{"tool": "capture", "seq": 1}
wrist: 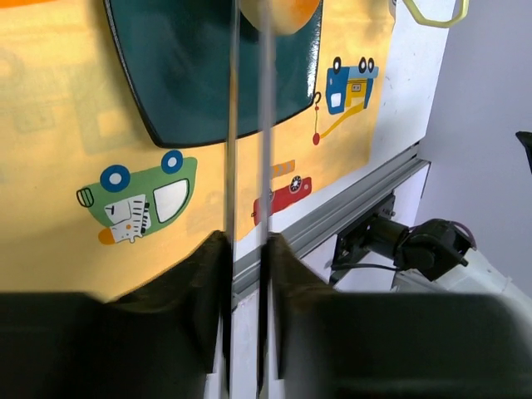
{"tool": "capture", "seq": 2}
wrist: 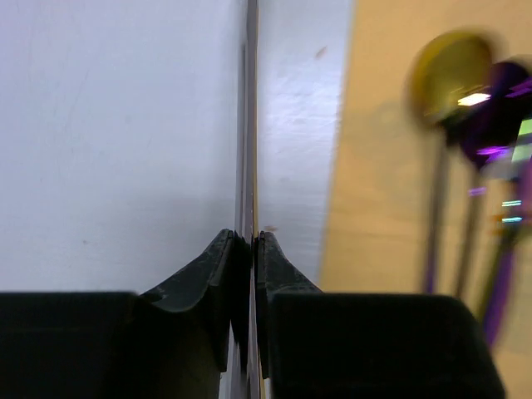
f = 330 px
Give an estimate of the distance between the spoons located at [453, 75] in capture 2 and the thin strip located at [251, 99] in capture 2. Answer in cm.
Somewhere around 10.6 centimetres.
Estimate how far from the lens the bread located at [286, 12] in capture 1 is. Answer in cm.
It's about 20.9 centimetres away.
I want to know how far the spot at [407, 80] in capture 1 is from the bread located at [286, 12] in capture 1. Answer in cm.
My estimate is 37.0 centimetres.
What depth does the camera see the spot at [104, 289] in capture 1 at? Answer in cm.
The spot at [104, 289] in capture 1 sits about 23.0 centimetres away.
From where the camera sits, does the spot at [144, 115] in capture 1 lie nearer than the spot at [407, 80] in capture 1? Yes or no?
Yes.
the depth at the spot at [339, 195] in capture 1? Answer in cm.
Roughly 46.3 centimetres from the viewpoint.
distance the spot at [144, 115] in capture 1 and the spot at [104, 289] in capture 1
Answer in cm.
Best guess: 12.9 centimetres.
